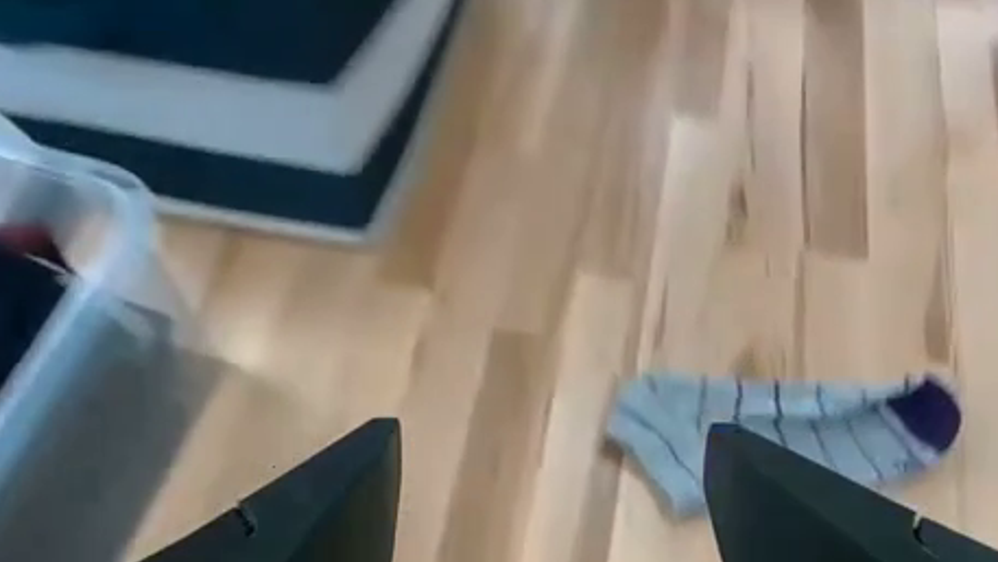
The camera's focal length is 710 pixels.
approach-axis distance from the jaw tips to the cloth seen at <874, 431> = 261 mm
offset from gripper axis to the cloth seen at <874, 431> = Right: 207 mm; down: 128 mm
